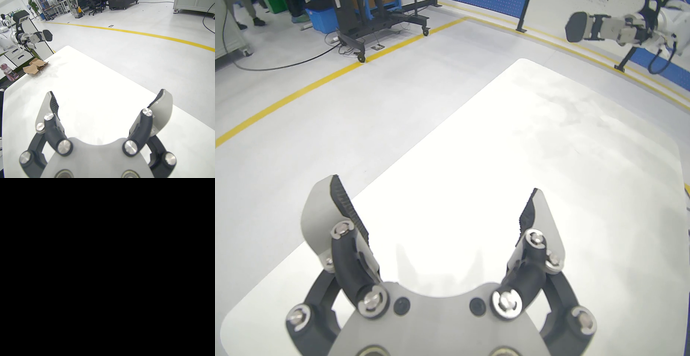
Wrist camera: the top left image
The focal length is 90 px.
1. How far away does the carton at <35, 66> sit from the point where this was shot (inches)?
21.2 in.
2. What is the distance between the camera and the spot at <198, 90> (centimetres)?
About 88.8 cm from the camera.
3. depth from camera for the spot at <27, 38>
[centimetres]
36.1 cm from the camera.
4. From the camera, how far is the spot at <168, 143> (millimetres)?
228 mm, roughly.
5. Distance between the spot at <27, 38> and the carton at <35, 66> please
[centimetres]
Roughly 22.0 cm.
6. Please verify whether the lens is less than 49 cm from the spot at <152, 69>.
Nope
